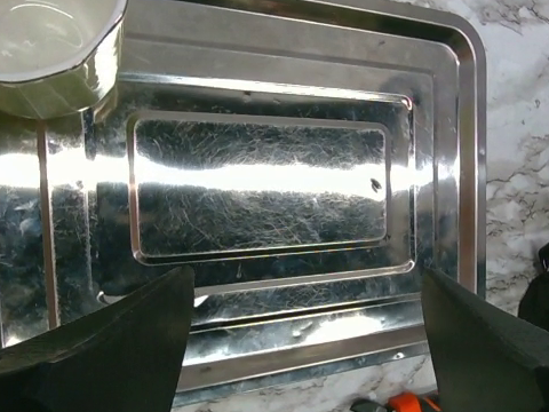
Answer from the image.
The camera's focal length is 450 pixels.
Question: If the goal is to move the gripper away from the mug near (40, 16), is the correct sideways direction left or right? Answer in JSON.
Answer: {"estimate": "right"}

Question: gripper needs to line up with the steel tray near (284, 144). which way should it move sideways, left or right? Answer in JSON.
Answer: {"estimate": "left"}

